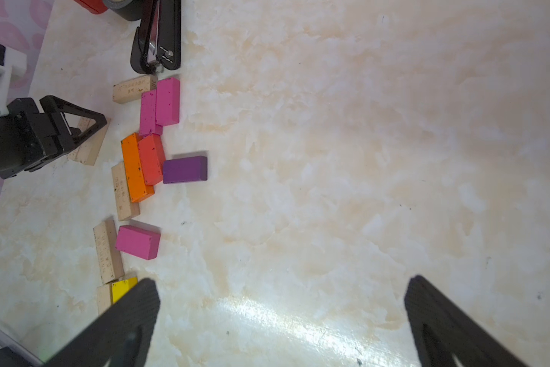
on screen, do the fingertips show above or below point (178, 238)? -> Below
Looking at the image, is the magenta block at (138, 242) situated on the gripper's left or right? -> Left
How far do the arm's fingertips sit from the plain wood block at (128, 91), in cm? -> Approximately 38.7 cm
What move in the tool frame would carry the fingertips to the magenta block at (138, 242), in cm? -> 18.3 cm to the left; 16.2 cm down; 18.0 cm forward
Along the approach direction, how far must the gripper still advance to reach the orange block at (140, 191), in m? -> Approximately 0.218 m
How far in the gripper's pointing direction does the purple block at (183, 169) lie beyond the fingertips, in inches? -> Approximately 8.5 in
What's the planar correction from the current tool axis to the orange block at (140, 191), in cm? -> 18.7 cm to the left; 11.5 cm down
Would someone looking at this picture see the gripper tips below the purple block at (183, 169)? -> Yes
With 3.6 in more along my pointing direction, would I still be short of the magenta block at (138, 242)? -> Yes
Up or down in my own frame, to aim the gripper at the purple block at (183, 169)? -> Down
